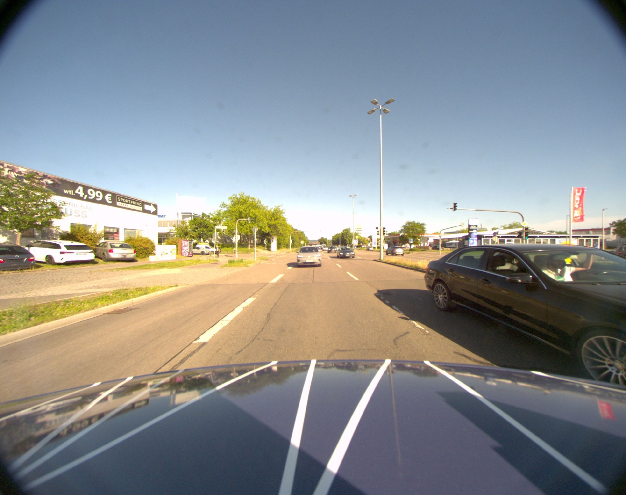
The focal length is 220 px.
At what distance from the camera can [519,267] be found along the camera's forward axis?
473 centimetres

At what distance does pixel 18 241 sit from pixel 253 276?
519 inches

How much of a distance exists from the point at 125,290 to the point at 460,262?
1136 cm

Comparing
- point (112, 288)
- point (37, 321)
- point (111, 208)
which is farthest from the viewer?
point (111, 208)

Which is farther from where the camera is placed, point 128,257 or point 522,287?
point 128,257

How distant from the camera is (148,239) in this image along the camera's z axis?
22.2 m

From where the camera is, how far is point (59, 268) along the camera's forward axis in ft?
41.8

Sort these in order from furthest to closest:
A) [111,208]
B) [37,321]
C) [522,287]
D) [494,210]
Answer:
1. [494,210]
2. [111,208]
3. [37,321]
4. [522,287]

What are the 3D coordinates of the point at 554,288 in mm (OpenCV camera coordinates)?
(3566, 569, 3268)

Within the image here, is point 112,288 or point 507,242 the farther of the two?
point 507,242

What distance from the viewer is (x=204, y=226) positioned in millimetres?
52727

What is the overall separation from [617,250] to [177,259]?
1900 inches

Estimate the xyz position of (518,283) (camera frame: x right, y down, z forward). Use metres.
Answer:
(3.23, 0.53, 3.48)

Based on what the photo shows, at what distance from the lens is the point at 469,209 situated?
2279cm

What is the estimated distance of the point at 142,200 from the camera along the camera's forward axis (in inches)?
965

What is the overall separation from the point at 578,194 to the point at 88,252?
50462 mm

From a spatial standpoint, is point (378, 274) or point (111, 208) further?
point (111, 208)

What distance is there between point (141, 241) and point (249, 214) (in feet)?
123

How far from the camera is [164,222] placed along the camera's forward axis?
202 feet

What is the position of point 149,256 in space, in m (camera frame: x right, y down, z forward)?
(-16.04, 0.66, 21.35)

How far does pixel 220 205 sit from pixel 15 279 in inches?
2368

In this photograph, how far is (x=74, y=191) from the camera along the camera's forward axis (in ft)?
57.6

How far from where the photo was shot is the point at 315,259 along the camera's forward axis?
52.8 ft
